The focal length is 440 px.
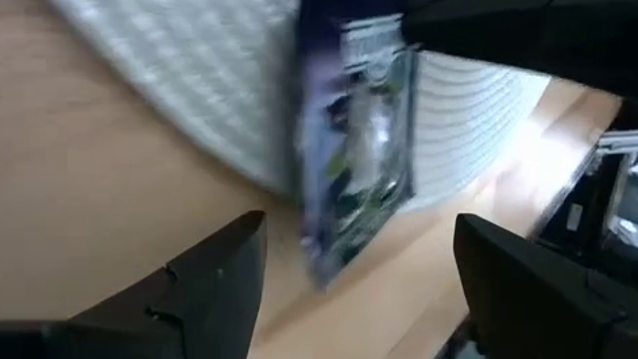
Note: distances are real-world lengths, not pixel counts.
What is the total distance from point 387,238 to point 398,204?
0.016 meters

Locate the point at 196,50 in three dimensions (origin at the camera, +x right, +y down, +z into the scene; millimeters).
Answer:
(-24, -25, 83)

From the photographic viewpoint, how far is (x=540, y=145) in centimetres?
29.0

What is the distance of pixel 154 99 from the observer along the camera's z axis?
8.1 cm

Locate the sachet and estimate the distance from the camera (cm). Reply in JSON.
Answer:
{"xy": [354, 143], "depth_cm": 12.3}

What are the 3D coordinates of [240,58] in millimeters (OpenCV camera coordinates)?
(-16, -25, 91)

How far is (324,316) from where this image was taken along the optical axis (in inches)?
5.94

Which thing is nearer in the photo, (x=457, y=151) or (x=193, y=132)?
(x=193, y=132)

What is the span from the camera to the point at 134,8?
73 millimetres

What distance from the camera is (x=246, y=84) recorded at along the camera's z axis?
9.5 centimetres

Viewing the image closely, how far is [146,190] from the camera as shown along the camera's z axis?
0.284 ft

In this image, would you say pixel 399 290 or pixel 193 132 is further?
pixel 399 290

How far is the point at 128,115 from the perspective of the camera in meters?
0.079

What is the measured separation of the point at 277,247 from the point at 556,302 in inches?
2.83

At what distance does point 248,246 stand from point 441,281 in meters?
0.163

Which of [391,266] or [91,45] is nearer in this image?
[91,45]

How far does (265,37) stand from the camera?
0.309 ft

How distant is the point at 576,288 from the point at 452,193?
0.135 m
